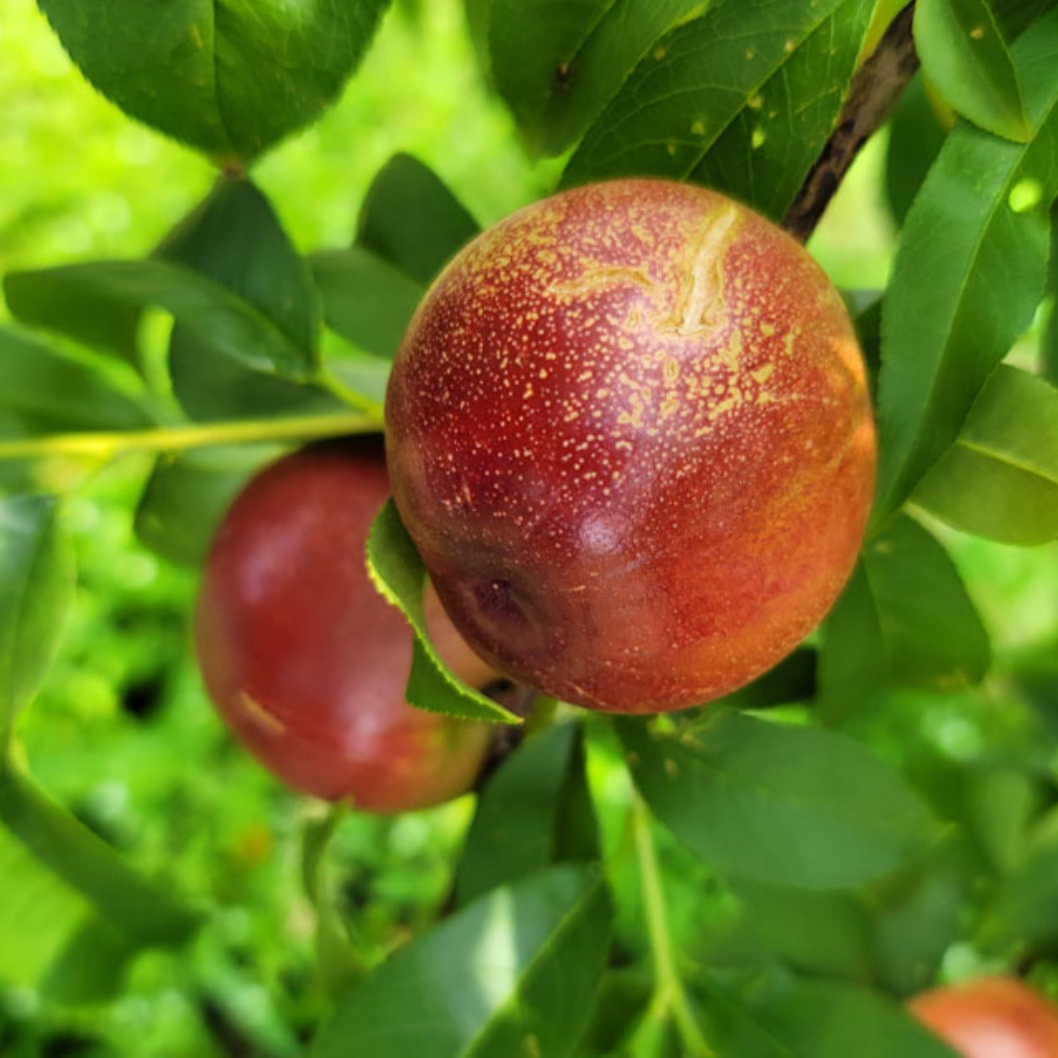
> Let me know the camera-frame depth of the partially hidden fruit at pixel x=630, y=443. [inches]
8.4 inches.
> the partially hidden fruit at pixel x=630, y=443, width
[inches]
2.3 inches.
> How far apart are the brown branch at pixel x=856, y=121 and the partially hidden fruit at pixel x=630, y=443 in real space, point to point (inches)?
2.2 inches.
